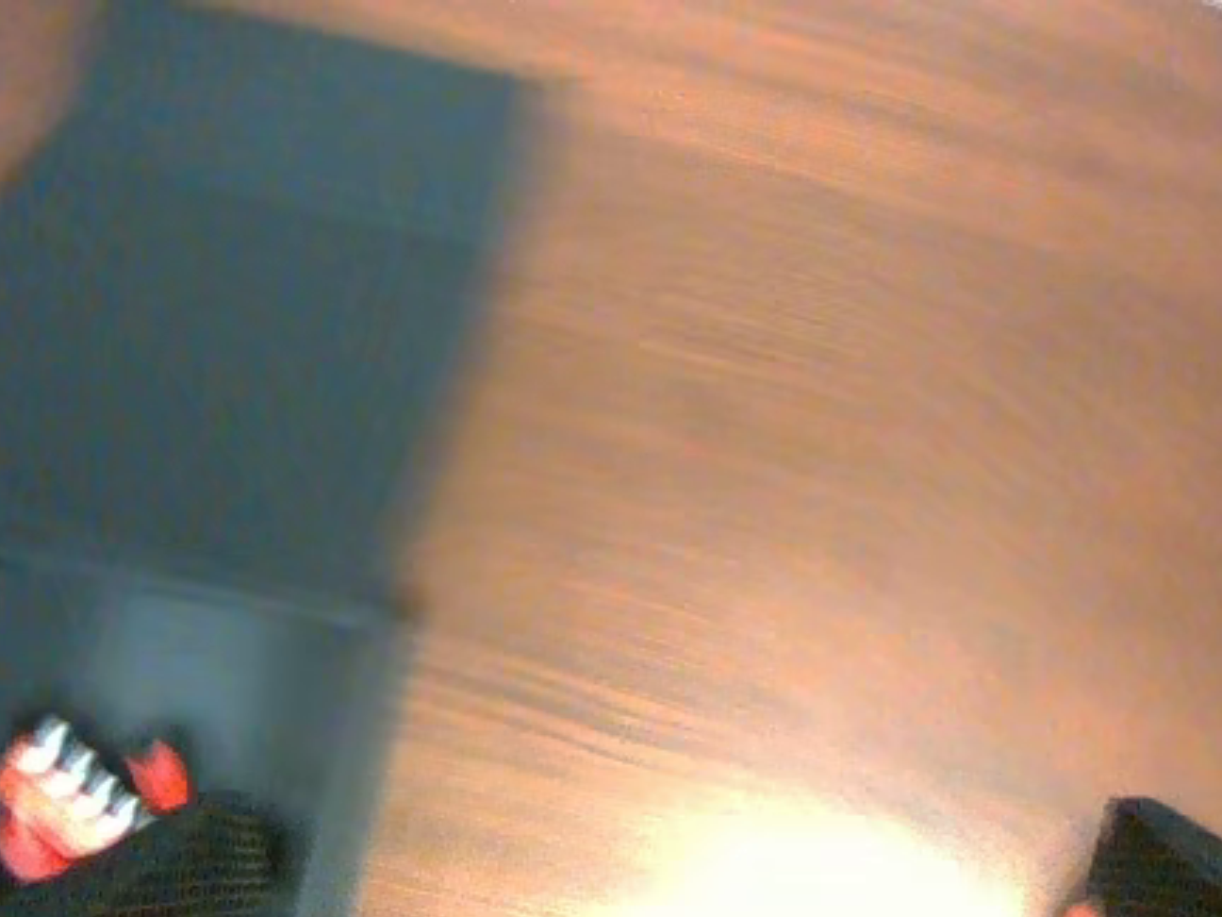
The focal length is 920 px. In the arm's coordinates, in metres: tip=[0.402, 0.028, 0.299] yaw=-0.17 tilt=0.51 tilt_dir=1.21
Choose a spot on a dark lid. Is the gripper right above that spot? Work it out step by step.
Dark lid: pixel (140, 400)
Where the gripper would land: (602, 637)
Error right in the picture ≈ -0.174 m
Error up in the picture ≈ 0.089 m
Picture right, in the arm's axes = (cos(yaw), sin(yaw)) = (cos(-0.17), sin(-0.17)) = (0.986, -0.169)
Picture up, in the arm's axes = (-sin(yaw), cos(yaw)) = (0.169, 0.986)
Move = error right * picture right + error up * picture up = -0.174 * (0.986, -0.169) + 0.089 * (0.169, 0.986) = (-0.157, 0.117) m
New position = tip + move = (0.402, 0.028) + (-0.157, 0.117) = (0.245, 0.145) m
Length of the move = sqrt((-0.157)^2 + 0.117^2) = 0.196 m
Lined up (within 0.02 m)? 0.196 >= 0.02, so no
